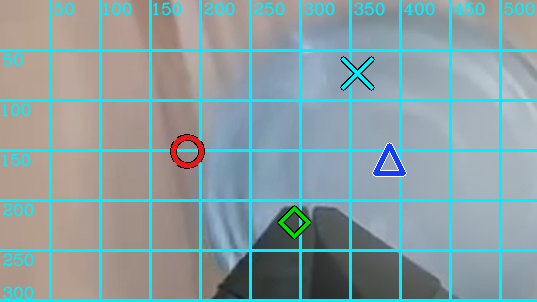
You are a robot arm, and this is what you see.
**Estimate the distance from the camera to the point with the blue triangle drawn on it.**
Approximately 17.4 cm

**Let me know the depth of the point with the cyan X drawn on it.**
Approximately 18.2 cm

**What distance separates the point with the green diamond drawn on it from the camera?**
Approximately 9.9 cm

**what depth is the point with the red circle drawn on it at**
Approximately 19.0 cm

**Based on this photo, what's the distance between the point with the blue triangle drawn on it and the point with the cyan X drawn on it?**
Approximately 2.7 cm

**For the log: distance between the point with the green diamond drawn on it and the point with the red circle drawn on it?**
Approximately 9.7 cm

